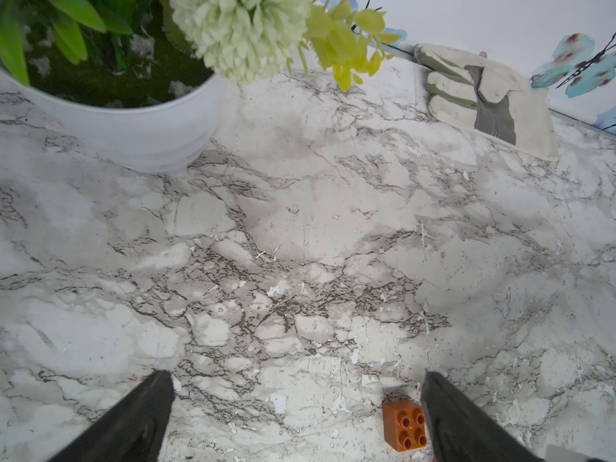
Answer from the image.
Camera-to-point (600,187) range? Approximately 471 millimetres.
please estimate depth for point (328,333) Approximately 254 millimetres.
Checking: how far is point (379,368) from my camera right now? Approximately 265 millimetres.
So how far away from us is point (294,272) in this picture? Approximately 255 millimetres.
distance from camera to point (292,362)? Approximately 237 millimetres.
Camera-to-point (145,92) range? Approximately 156 millimetres.
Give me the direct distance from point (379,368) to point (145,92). Approximately 294 millimetres.
